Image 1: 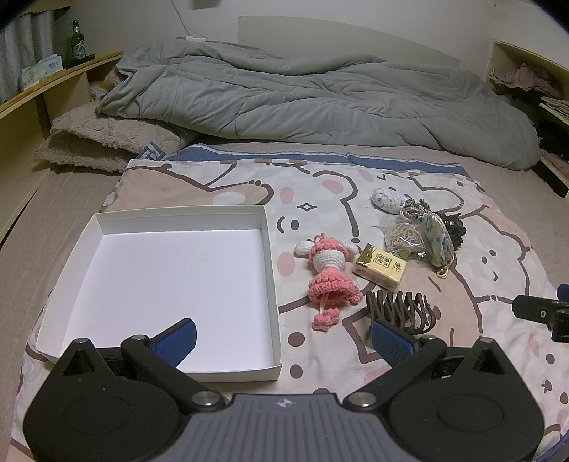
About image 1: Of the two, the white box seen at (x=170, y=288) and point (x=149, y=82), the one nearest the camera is the white box seen at (x=170, y=288).
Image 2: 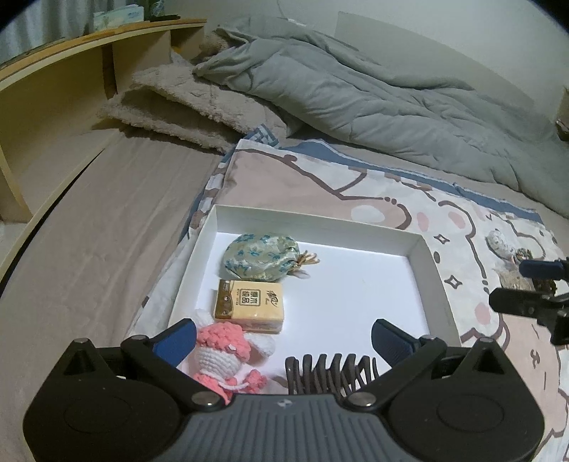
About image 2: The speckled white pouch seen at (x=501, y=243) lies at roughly 16.5 in from the camera.
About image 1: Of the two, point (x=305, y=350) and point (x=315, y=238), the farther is point (x=315, y=238).
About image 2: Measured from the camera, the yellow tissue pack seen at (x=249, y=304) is 10.9 in away.
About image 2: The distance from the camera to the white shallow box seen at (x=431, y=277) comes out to 13.1 in.
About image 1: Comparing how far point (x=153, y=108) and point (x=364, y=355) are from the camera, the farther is point (x=153, y=108).
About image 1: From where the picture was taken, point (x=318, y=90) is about 30.9 in away.
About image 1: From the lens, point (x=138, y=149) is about 22.4 in away.
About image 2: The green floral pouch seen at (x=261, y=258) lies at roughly 12.4 in from the camera.
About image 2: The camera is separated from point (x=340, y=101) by 22.3 in.
